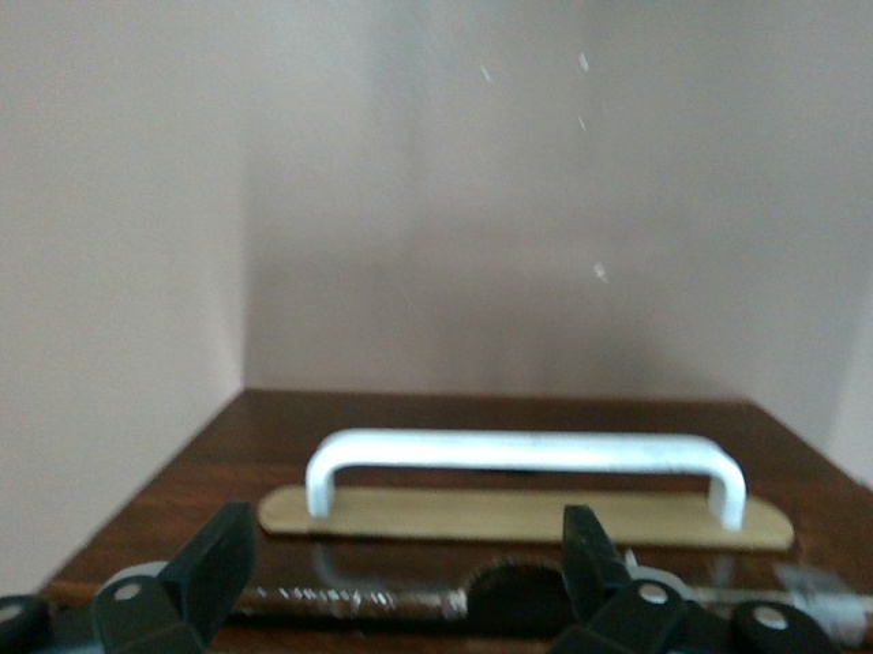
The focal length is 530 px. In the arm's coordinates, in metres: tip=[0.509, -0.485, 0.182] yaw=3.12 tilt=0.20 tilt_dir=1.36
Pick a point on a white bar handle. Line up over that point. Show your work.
White bar handle: at (525, 450)
Where the gripper would land: (418, 460)
Gap right in the picture ≈ 0.042 m
Gap up in the picture ≈ 0.004 m
Picture right, in the arm's axes = (cos(yaw), sin(yaw)) = (cos(3.12), sin(3.12)) = (-1.000, 0.022)
Picture up, in the arm's axes = (-sin(yaw), cos(yaw)) = (-0.022, -1.000)
Move = gap right × picture right + gap up × picture up = 0.042 × (-1.000, 0.022) + 0.004 × (-0.022, -1.000) = (-0.042, -0.003) m
Target = tip + move = (0.509, -0.485) + (-0.042, -0.003) = (0.467, -0.488) m
Distance to move = √((-0.042)² + (-0.003)²) = 0.042 m
Lined up before the move (within 0.02 m)? 0.042 ≥ 0.02, so no
